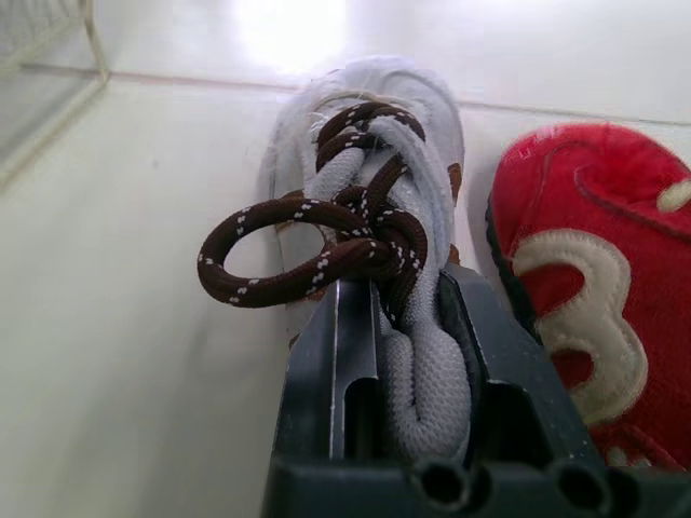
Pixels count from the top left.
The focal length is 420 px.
Length of the straight line joining the red shoe at (582, 280) and the point at (254, 160)? Roughly 12.6 centimeters
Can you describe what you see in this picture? I see my dark gripper holding a thick grey lace on a white shoe that also has a brown speckled lace, with a red shoe bearing a cream number 3 beside it on a pale surface.
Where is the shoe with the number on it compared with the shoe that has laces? The shoe with the number is next to the laced shoe, on its right.
What's the z-distance of the point at (537, 290) from the camera? Roughly 12.4 centimeters
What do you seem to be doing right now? I seem to be tying or untying the laces of a shoe.
Could you check if the point at (627, 302) is closer to the camera than 5.3 centimeters? Return a boolean. False
Which is the more faraway one, the point at (305, 272) or the red shoe at (582, 280)? The red shoe at (582, 280)
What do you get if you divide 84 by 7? Dividing 84 by 7 gives 12.
